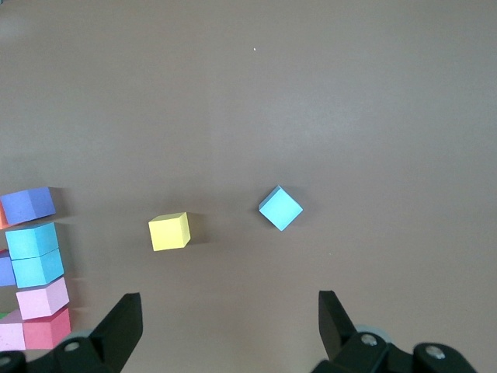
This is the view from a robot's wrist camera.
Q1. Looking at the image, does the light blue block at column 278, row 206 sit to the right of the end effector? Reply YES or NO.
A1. YES

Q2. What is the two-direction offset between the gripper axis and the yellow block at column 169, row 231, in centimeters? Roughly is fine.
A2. 14 cm left / 7 cm down

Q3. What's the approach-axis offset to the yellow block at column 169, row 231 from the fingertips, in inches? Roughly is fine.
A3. 17 in

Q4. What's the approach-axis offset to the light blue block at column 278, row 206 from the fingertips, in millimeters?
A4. 413 mm

